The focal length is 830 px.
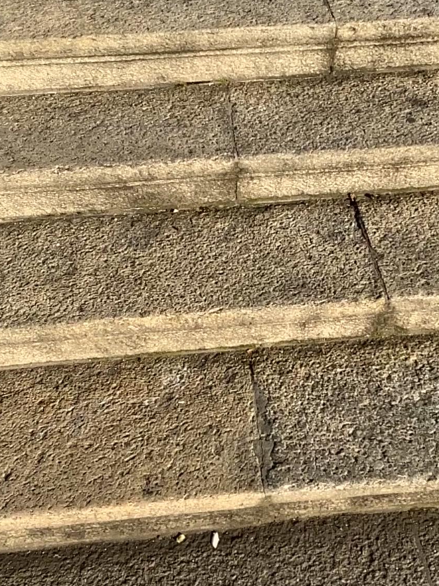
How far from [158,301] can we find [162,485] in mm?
337

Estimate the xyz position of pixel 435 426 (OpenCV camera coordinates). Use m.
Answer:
(0.38, 0.23, 1.44)

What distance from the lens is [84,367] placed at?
63.2 inches

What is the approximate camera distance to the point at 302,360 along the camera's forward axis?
1.59 m

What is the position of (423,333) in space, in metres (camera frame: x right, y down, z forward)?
(0.40, 0.08, 1.60)

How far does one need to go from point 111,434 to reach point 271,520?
318 millimetres

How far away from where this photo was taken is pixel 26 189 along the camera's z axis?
168 centimetres

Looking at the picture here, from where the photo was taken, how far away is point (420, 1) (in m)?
1.87

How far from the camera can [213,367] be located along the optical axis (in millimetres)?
1588

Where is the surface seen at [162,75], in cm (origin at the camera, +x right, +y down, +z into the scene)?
(-13, -49, 186)

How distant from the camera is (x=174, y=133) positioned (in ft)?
5.68

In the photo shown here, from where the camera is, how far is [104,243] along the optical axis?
5.53 feet

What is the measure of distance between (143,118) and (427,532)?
101cm

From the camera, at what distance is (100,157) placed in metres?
1.67

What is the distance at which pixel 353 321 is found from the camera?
5.06 feet
